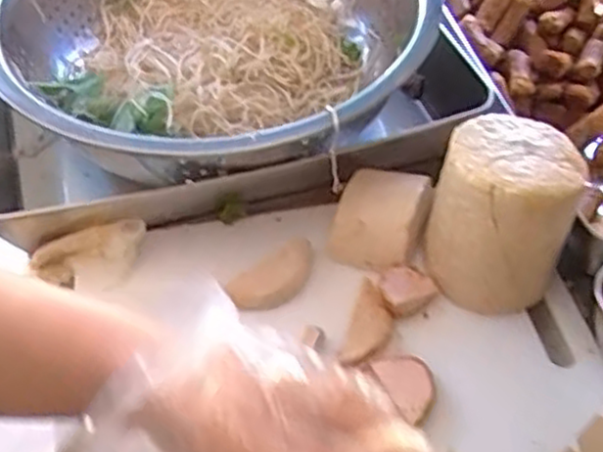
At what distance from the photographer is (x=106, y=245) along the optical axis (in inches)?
22.13

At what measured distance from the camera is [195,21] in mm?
729

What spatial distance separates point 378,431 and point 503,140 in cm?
26.1

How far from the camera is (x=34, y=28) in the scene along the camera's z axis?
661 millimetres

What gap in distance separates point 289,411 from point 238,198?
306 millimetres

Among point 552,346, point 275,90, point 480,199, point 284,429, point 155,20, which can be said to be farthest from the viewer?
point 155,20

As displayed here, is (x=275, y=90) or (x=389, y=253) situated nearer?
(x=389, y=253)

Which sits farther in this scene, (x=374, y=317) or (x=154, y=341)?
(x=374, y=317)

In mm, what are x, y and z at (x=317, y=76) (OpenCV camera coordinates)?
(15, -134, 673)

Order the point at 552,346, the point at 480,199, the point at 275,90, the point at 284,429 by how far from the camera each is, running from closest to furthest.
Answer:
1. the point at 284,429
2. the point at 480,199
3. the point at 552,346
4. the point at 275,90

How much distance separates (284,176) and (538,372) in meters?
0.24

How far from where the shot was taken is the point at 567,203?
472 mm

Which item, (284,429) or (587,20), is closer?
(284,429)

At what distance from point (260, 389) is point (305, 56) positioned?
1.396 ft

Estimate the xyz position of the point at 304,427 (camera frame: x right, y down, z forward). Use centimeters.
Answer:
(0.2, 7.9, 30.3)

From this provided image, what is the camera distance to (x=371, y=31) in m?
0.69

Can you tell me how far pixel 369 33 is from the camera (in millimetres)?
691

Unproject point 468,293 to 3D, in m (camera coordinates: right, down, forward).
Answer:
(0.118, 0.048, 0.531)

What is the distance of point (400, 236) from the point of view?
55.1cm

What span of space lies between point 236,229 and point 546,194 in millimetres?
240

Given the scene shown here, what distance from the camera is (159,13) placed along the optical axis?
2.386ft

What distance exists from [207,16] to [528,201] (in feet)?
1.30

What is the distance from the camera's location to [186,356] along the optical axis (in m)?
0.32
